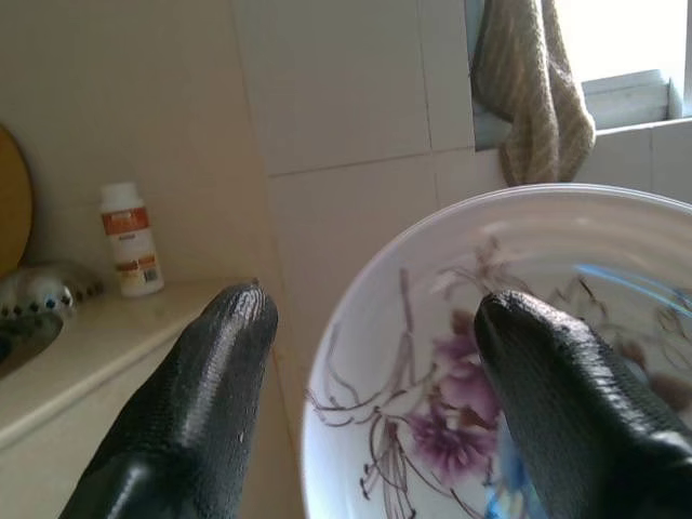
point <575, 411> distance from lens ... 65 mm.
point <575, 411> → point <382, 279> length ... 128 mm.
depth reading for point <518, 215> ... 181 mm.
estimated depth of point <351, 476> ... 178 mm.
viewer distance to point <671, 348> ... 161 mm.
